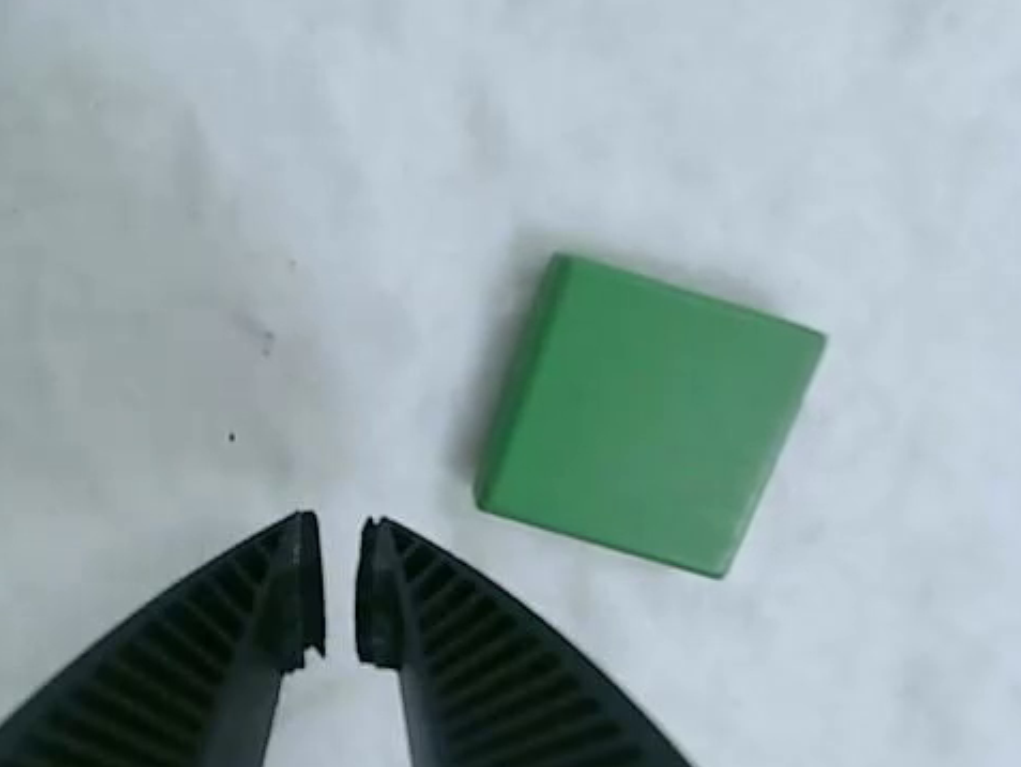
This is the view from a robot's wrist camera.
Give me the width of the green square at <649, 414>, please. I need it in cm. Tell me briefly.
It measures about 3.7 centimetres.

